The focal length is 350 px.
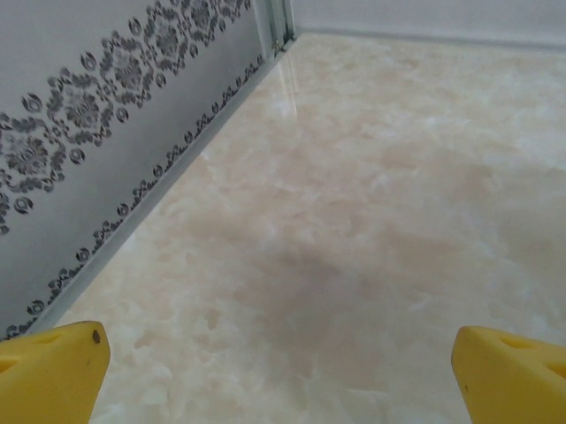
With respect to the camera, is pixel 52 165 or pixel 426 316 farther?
pixel 52 165

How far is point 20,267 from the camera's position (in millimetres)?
291

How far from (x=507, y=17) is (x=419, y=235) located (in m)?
0.298

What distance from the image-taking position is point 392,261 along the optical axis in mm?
238

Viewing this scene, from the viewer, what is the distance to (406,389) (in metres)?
0.190

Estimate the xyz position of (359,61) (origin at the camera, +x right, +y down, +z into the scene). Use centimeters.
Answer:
(9.3, -17.4, 39.2)

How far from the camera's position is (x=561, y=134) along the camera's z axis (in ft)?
0.910

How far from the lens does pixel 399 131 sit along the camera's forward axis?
12.30 inches

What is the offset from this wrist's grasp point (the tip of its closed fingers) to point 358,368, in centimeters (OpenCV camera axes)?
(4.7, 5.5, 10.7)

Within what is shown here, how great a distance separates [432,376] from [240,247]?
0.151m

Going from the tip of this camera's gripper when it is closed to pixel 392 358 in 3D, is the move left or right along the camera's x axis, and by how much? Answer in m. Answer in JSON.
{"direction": "right", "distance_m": 0.066}

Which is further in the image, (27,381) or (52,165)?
(52,165)

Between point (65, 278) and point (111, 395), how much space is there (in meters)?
0.159

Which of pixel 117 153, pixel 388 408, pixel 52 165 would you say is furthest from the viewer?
pixel 117 153

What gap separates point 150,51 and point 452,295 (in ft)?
1.125

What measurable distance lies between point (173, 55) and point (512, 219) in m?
0.352

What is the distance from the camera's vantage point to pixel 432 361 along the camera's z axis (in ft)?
0.644

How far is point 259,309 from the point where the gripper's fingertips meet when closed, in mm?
144

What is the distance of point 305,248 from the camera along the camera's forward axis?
256 mm

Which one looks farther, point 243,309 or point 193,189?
point 193,189

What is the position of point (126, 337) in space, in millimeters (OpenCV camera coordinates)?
(-104, 85, 239)

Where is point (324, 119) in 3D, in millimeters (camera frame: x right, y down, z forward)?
(46, -93, 341)

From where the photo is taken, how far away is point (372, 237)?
0.252 meters

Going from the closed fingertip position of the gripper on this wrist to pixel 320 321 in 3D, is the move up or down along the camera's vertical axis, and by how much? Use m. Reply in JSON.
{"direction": "down", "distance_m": 0.034}

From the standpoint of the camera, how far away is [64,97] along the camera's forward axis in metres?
0.284

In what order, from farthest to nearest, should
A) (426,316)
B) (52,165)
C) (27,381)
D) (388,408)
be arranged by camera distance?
1. (52,165)
2. (426,316)
3. (388,408)
4. (27,381)

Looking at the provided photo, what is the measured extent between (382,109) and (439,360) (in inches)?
9.09
